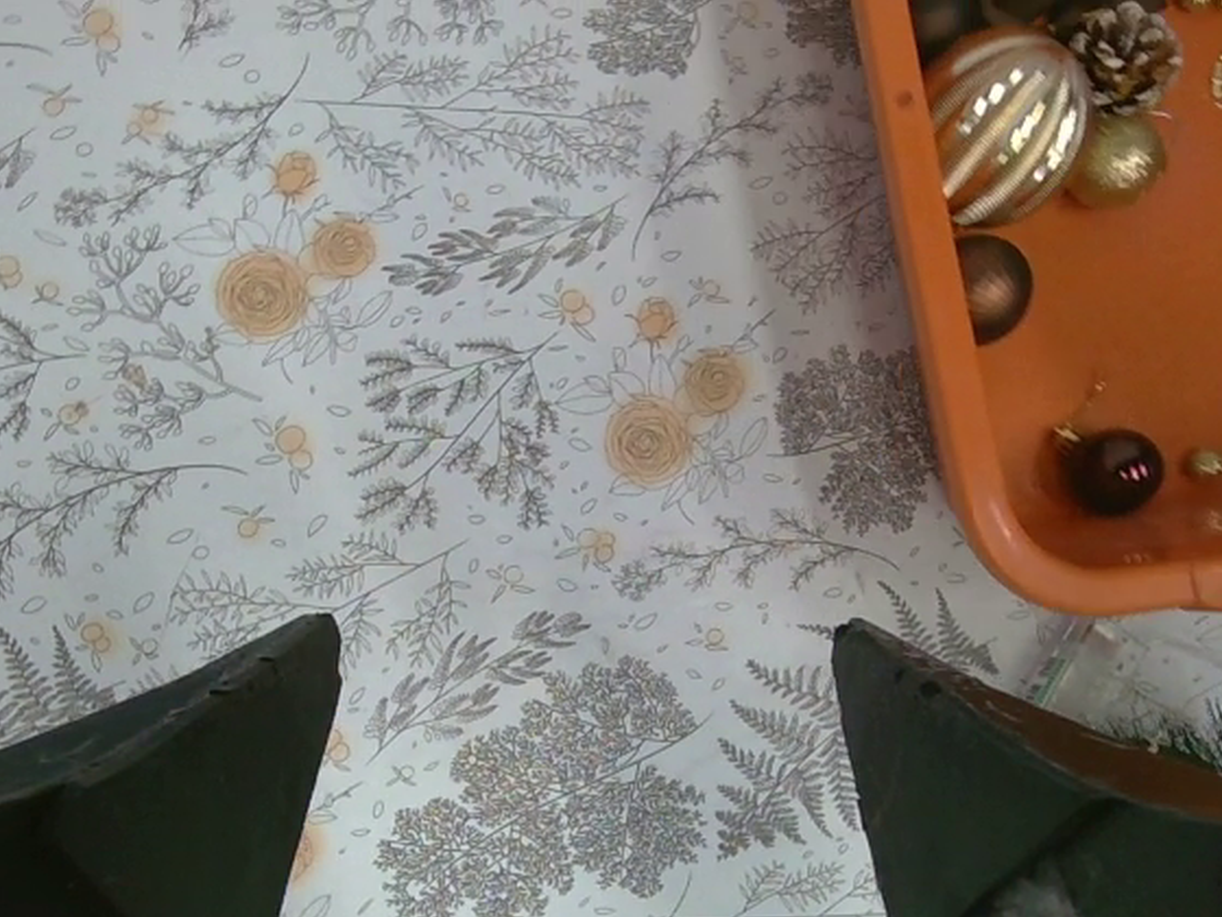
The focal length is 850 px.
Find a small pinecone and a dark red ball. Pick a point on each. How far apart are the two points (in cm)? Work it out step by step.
Small pinecone: at (1124, 44), depth ~ 35.9 cm
Dark red ball: at (1116, 470), depth ~ 35.3 cm
Offset in the image plane ~ 18.2 cm
Depth offset = 35.9 - 35.3 = 0.6 cm
Total distance = sqrt(offset in the image plane**2 + depth offset**2) = sqrt(18.2**2 + 0.6**2) = 18.2 cm
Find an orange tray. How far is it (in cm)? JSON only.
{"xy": [1159, 302], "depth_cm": 39.1}
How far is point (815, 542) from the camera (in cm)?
39.1
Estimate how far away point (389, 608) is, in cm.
37.2
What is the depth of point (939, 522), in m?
0.397
